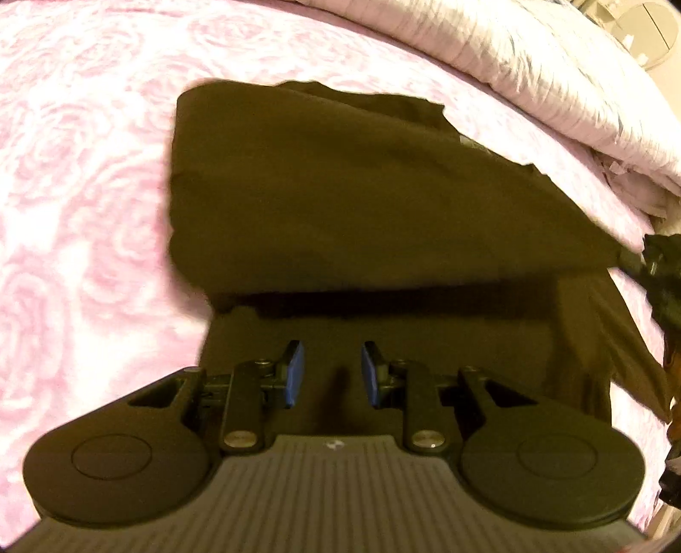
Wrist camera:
Looking through the camera, the white crumpled duvet at (532, 67) is about 368 mm away.
Of point (485, 74) and the pink rose-patterned bedspread at (84, 169), the camera is farther from point (485, 74).
Between point (338, 15) and point (585, 130), the one that comes first in depth is point (338, 15).
The front-to-back separation from point (274, 499) back to point (184, 298) is 142 mm.
The depth of point (389, 87) exceeds that of point (88, 287) by 161 mm.
The pink rose-patterned bedspread at (84, 169) and the white crumpled duvet at (532, 67) sit about 619 mm from each other.
